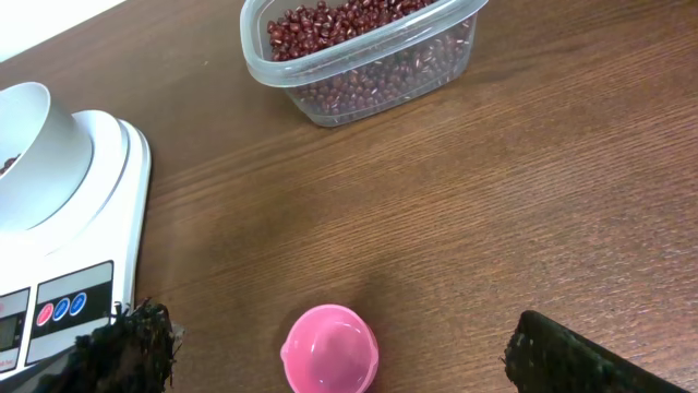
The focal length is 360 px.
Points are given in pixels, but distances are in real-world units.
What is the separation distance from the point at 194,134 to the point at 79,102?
21.2 centimetres

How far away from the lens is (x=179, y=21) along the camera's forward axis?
1.437 feet

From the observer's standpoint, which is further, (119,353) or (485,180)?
(485,180)

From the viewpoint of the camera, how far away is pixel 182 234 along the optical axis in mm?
265

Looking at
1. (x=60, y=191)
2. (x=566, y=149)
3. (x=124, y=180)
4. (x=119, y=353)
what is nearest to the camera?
(x=119, y=353)

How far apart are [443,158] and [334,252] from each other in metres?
0.092

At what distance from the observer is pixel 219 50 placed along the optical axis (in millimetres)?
376

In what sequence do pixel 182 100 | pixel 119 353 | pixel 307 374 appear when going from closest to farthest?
pixel 119 353
pixel 307 374
pixel 182 100

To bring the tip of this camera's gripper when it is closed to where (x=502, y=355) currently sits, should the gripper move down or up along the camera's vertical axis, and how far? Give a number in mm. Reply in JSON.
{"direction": "down", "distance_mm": 41}

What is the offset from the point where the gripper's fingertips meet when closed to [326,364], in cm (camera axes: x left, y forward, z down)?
(1.0, 8.8, 5.2)

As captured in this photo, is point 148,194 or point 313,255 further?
point 148,194

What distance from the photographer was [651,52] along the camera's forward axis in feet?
0.721

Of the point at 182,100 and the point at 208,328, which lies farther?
the point at 182,100

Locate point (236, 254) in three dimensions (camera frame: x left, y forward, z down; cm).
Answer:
(7.5, 24.2, 4.0)

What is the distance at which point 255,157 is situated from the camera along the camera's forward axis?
0.281m

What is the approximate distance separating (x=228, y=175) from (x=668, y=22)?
0.320 m

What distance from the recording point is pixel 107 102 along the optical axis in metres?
0.396

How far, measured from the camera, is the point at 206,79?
0.357m

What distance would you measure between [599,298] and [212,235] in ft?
0.774

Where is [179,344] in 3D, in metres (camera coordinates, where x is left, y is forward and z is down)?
(0.105, 0.222, 0.094)

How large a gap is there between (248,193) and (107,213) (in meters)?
0.108

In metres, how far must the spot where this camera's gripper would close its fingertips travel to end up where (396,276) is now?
0.111

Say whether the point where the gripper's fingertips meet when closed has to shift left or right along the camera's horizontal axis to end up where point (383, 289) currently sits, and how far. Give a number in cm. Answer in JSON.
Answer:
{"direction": "right", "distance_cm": 2.1}

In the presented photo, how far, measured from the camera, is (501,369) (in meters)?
0.165

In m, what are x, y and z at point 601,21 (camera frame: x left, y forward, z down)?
(-0.178, 0.244, -0.121)

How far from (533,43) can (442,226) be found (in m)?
0.156

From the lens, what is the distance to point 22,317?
0.247 metres
